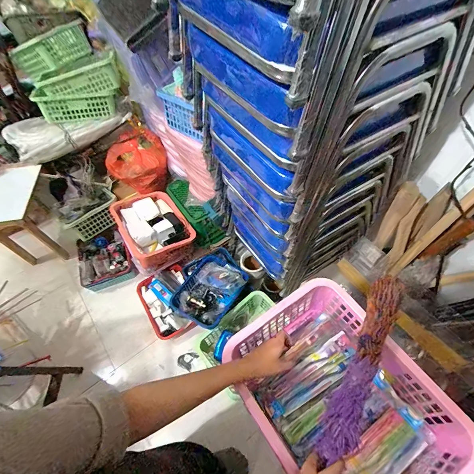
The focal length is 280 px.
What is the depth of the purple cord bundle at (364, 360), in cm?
53.0
